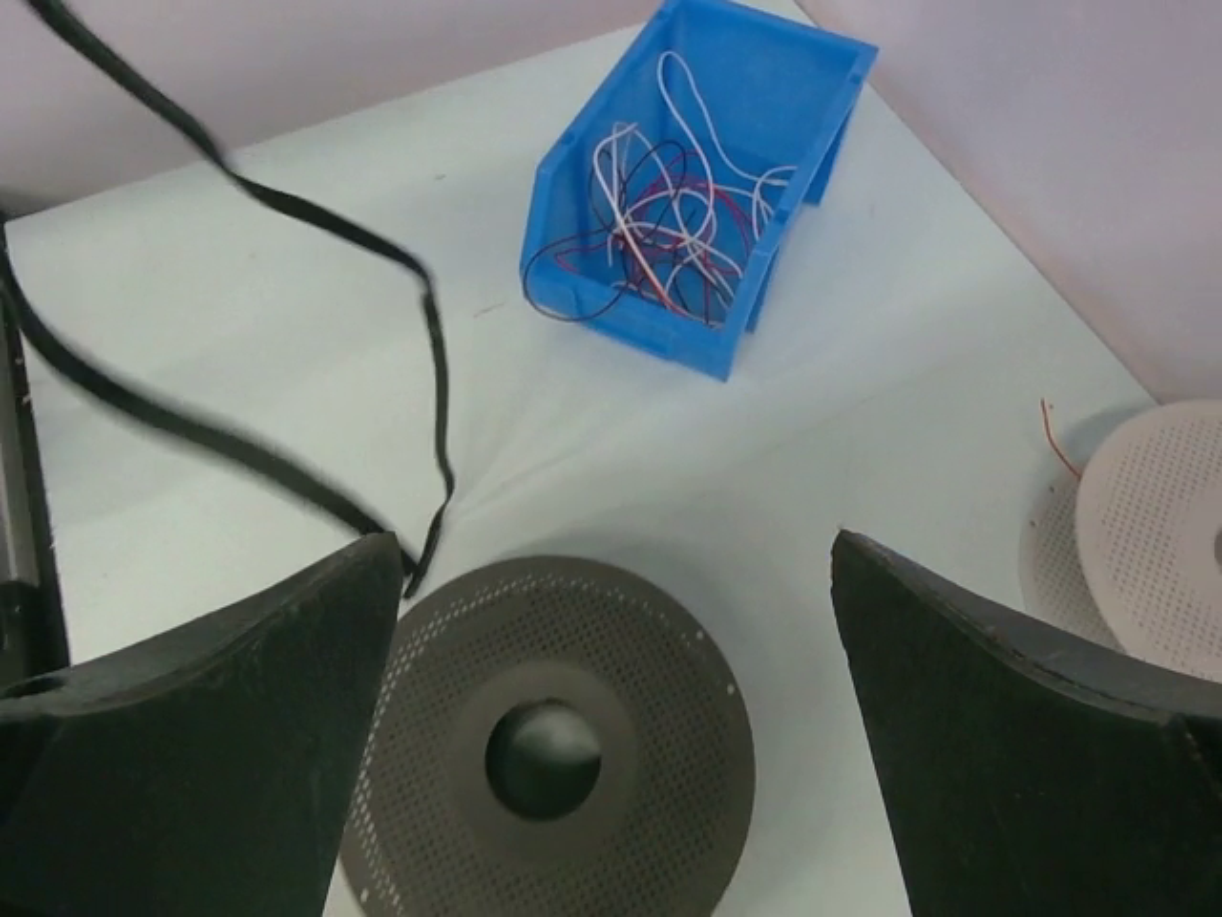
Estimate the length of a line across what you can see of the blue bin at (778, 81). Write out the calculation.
Actual size ~ 15.1 cm
Edge pixels: (571, 125), (793, 212)
Apparent size = sqrt((793 - 571)**2 + (212 - 125)**2) = 238 px
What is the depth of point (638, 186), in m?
0.564
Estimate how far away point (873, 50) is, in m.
0.491
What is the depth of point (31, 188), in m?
0.622
